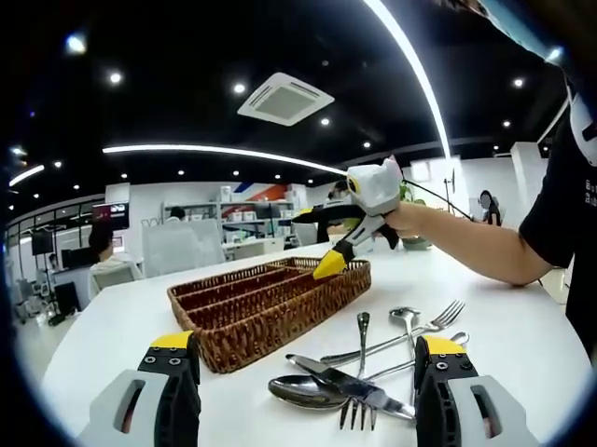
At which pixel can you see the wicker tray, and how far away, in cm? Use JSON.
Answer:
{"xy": [270, 311], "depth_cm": 20.4}

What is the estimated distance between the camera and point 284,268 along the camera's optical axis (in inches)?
17.31

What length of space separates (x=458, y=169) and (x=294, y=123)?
12.666 feet

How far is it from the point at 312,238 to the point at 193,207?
401.8 cm

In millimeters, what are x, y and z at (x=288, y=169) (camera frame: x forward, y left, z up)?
(5258, 599, 2048)

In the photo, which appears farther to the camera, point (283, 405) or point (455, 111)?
point (455, 111)

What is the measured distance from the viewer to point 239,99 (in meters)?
2.032

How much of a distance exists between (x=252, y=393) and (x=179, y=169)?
16.741ft

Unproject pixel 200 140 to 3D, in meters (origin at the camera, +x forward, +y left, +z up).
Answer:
(2.828, 1.998, 1.852)

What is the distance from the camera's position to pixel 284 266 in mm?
447

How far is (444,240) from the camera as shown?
27.0 centimetres

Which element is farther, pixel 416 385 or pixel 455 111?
pixel 455 111

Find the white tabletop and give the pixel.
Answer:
[121,317]

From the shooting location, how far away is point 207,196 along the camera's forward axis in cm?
473.0

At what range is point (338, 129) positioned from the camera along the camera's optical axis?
10.681ft

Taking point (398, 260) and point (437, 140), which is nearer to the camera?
point (398, 260)

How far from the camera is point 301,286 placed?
1.178 ft

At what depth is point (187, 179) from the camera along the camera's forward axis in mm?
4225

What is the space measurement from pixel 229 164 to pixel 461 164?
567.9 centimetres
